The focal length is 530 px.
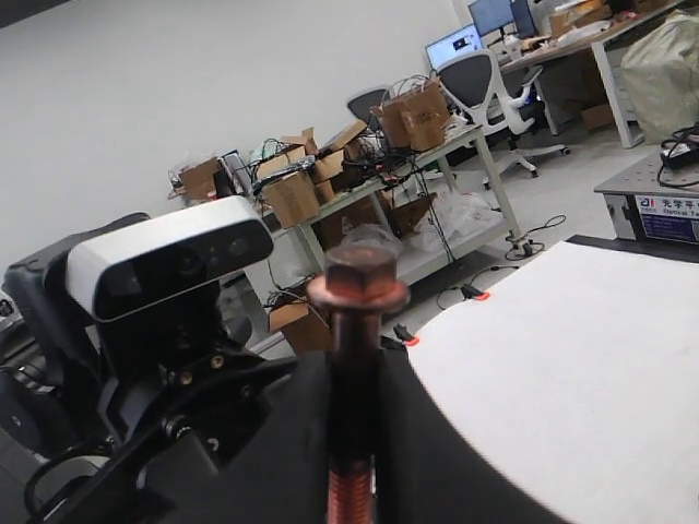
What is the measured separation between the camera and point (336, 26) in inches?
146.64

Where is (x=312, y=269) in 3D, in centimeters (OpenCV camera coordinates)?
(-22.0, 15.8, 275.2)

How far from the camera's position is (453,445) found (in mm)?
79

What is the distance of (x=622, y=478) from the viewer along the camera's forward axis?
0.418m

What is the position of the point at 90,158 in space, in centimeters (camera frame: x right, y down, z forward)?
(-168.1, -50.5, 340.3)

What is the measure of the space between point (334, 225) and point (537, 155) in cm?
167.7

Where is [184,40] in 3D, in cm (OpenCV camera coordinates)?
(-110.3, -127.2, 345.4)

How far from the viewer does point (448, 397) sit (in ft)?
2.007

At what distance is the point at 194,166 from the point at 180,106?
395 millimetres

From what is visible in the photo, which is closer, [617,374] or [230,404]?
[230,404]

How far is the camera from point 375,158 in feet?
7.894

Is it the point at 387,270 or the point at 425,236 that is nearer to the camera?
the point at 387,270

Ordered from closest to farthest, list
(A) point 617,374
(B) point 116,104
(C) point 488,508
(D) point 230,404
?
(C) point 488,508, (D) point 230,404, (A) point 617,374, (B) point 116,104

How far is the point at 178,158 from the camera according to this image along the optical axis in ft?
11.657

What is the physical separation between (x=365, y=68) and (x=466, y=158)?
984mm

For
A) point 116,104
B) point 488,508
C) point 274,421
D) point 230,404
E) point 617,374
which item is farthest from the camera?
point 116,104

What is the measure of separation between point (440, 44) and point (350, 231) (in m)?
1.918

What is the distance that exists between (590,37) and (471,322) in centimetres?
275.9

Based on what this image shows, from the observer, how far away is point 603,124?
3519 mm

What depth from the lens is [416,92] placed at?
232.4cm

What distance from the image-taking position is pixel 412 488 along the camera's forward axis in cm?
6.8

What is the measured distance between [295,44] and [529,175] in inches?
70.54

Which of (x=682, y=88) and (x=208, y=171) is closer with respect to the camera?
(x=682, y=88)
